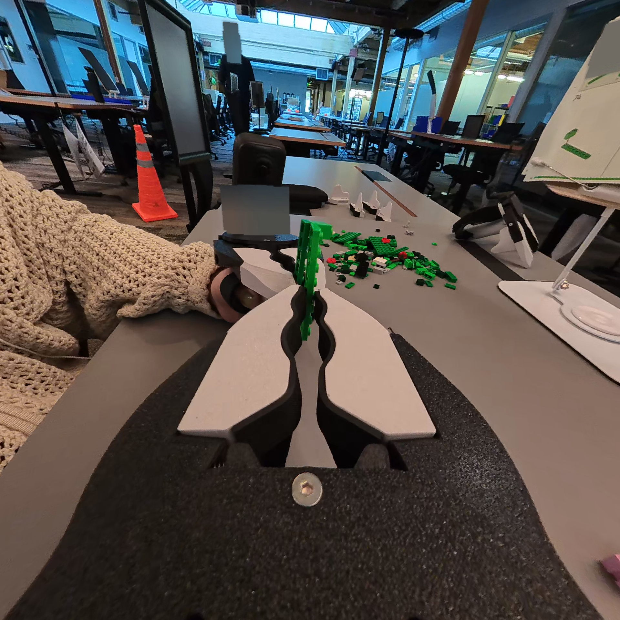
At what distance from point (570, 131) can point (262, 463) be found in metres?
0.532

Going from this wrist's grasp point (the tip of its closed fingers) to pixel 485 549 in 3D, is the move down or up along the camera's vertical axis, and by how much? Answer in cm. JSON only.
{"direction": "down", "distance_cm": 4.9}

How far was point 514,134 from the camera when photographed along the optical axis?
3.006m

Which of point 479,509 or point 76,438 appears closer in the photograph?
point 479,509

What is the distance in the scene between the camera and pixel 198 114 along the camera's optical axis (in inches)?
29.80

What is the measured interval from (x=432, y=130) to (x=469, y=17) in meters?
1.887

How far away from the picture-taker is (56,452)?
0.599ft

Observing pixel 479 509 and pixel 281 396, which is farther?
pixel 281 396

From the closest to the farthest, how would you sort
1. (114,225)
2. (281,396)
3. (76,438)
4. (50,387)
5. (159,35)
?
1. (281,396)
2. (76,438)
3. (50,387)
4. (114,225)
5. (159,35)

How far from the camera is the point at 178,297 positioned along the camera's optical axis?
27.7 cm

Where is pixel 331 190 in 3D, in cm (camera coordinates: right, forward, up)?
(8.3, 100.1, 46.0)

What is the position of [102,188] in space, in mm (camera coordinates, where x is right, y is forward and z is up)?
(-2292, 2874, 1340)

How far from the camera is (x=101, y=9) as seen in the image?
4636 mm

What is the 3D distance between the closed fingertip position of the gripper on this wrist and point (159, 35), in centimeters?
77.0

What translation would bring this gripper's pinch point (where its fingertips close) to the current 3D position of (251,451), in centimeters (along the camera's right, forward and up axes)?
(-1.3, -8.5, -4.1)

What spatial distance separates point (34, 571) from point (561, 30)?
6641 millimetres

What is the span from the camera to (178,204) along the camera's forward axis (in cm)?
268.8

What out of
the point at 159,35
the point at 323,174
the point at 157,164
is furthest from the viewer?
the point at 157,164

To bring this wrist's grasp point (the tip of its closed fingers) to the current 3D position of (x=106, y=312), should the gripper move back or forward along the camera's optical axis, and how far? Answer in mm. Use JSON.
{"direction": "forward", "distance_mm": 163}

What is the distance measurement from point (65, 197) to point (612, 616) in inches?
148.03

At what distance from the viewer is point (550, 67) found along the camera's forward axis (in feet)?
12.817

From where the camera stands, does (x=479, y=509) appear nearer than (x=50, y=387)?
Yes

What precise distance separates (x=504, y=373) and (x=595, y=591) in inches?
6.61

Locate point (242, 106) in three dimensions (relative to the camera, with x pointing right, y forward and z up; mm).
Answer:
(-823, 3163, 2476)

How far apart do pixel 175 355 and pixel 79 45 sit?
783.2cm

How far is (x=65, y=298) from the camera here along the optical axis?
0.316 m

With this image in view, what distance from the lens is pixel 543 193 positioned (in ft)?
12.951
